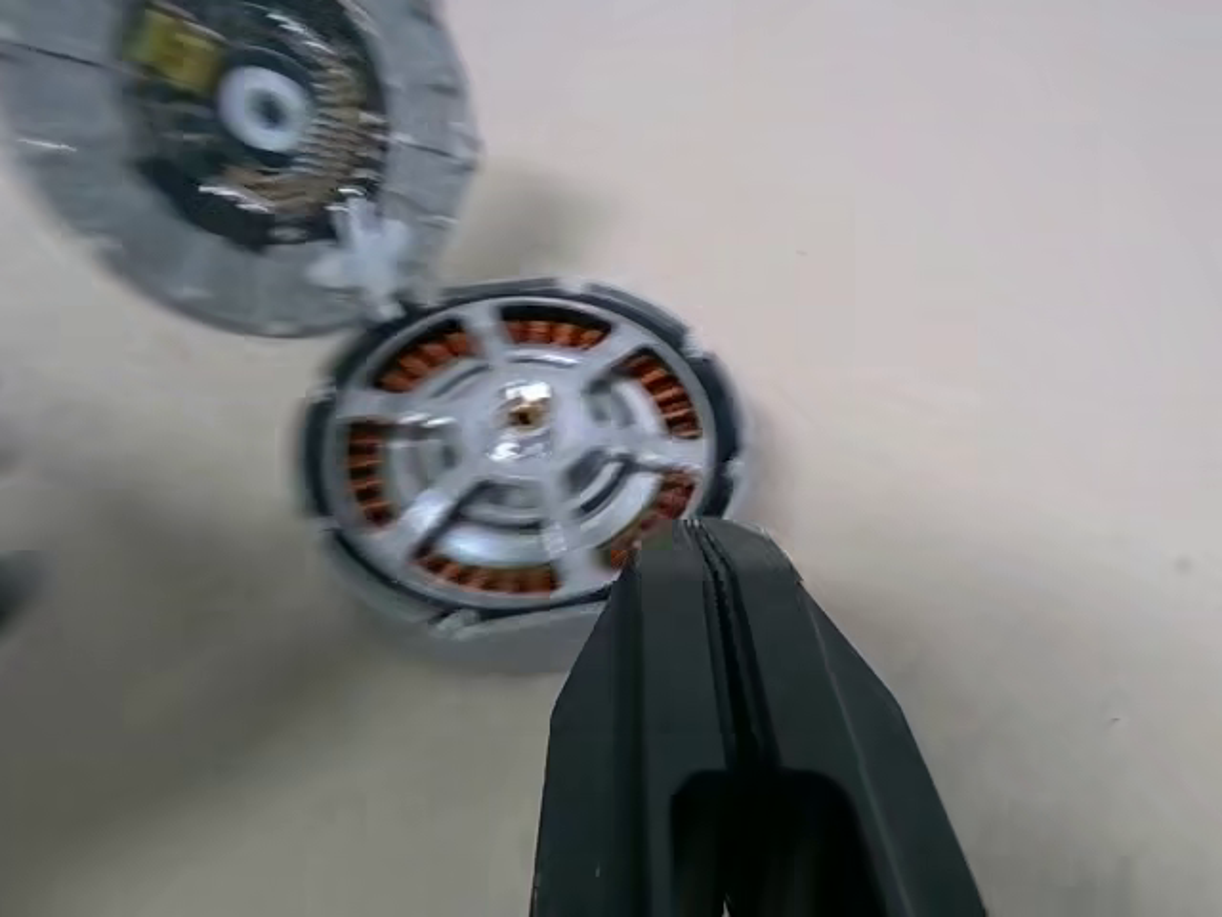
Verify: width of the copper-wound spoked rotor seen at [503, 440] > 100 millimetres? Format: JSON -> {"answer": false}
